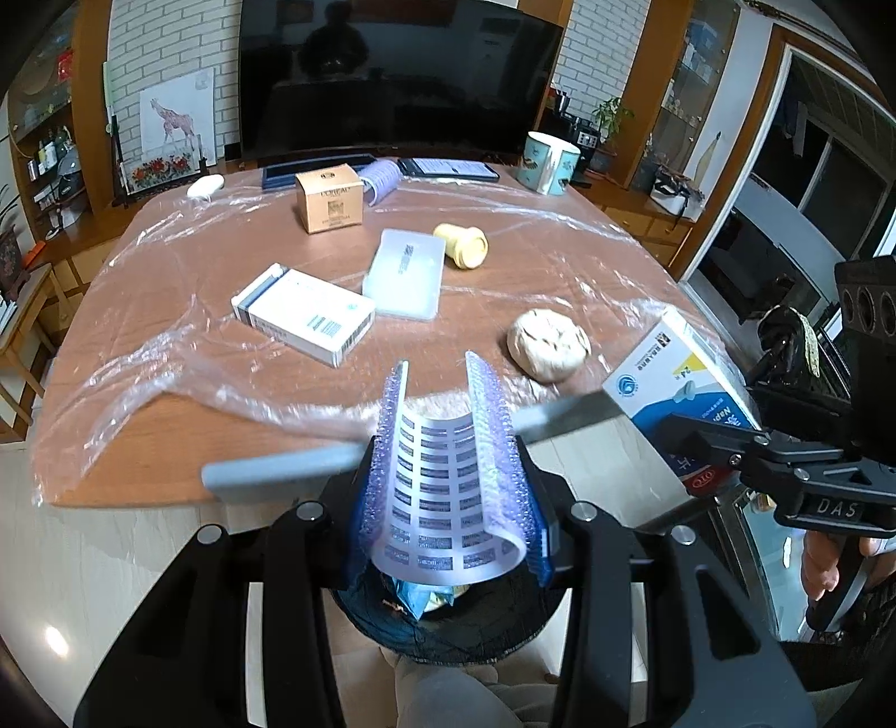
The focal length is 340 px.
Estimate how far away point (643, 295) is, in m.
0.330
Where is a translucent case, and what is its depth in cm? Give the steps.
Location: (406, 275)
Endpoints: (368, 269), (441, 279)
Size in pixels = √((441 - 368)² + (279 - 269)²) = 74 px
True size ≈ 5.3 cm
Distance = focal length × true size / size in pixels = 340 × 5.3 / 74 = 24.4 cm
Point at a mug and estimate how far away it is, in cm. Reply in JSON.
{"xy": [546, 163], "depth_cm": 41.8}
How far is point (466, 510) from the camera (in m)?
0.076
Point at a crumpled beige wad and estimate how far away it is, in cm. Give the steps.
Location: (549, 345)
Endpoints: (519, 316), (575, 372)
Size in pixels = √((575 - 519)² + (372 - 316)²) = 79 px
True size ≈ 5.3 cm
Distance = focal length × true size / size in pixels = 340 × 5.3 / 79 = 22.8 cm
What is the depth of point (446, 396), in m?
0.211
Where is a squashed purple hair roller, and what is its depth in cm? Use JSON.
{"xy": [448, 482], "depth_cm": 8.4}
